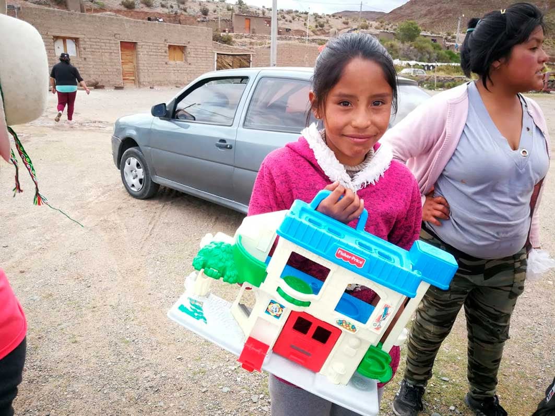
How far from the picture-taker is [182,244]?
4188mm

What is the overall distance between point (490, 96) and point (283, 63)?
1218 inches

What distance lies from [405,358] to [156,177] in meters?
3.52

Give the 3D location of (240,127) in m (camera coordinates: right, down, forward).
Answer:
(-0.36, -0.78, 4.04)

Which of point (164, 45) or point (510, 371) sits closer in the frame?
point (510, 371)

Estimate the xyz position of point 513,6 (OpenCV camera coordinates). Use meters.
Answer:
(0.99, -0.85, 1.74)

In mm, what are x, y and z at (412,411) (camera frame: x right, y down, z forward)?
(735, 1107, 2254)

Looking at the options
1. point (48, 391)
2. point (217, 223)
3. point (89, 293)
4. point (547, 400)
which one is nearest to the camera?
point (547, 400)

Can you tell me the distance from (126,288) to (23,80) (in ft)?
8.67

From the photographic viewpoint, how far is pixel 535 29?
5.63 ft

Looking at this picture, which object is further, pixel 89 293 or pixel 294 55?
pixel 294 55

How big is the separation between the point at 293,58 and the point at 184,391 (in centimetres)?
3123

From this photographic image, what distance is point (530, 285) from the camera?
3723mm

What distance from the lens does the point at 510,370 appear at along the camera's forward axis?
8.75 ft

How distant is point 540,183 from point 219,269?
1593mm

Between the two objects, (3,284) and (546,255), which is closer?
(3,284)

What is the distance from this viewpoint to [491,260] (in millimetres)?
1929

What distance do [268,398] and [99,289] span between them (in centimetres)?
174

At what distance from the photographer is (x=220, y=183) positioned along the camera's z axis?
4262 mm

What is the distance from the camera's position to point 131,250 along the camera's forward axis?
4023 millimetres

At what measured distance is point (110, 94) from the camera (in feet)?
64.8

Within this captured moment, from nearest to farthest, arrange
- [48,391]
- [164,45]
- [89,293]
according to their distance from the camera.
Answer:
[48,391] → [89,293] → [164,45]

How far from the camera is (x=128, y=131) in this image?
205 inches
